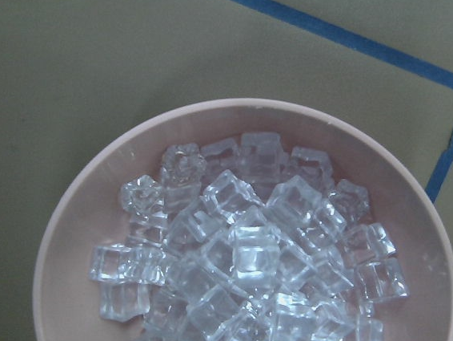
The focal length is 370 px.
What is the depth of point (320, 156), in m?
0.21
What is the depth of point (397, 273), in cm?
21.1
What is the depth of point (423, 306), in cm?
19.2
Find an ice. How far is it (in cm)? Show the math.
Pixel: (123, 302)
Opposite edges: (100, 302), (149, 302)
Size in pixels = 149 - 100 = 49 px
True size ~ 2.8 cm
Depth = focal length * true size / size in pixels = 370 * 2.8 / 49 = 21.1 cm
